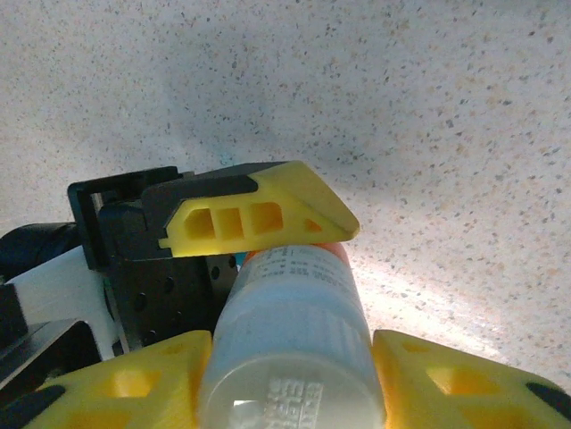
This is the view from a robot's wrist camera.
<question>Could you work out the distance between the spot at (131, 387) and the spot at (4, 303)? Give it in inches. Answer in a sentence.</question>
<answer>The vector from the spot at (131, 387) to the spot at (4, 303) has a length of 2.0 inches.</answer>
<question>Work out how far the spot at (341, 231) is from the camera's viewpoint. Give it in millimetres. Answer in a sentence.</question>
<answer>Measured from the camera, the spot at (341, 231) is 115 millimetres away.</answer>
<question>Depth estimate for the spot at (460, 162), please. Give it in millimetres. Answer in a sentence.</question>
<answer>Looking through the camera, the spot at (460, 162) is about 198 millimetres away.</answer>
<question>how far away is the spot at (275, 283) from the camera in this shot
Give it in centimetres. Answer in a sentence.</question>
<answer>In this image, the depth of the spot at (275, 283) is roughly 9.0 centimetres.</answer>
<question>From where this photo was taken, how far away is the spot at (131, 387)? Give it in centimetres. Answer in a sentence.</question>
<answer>From where the picture was taken, the spot at (131, 387) is about 7.2 centimetres away.</answer>
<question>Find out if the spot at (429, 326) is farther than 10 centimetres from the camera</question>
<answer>Yes</answer>
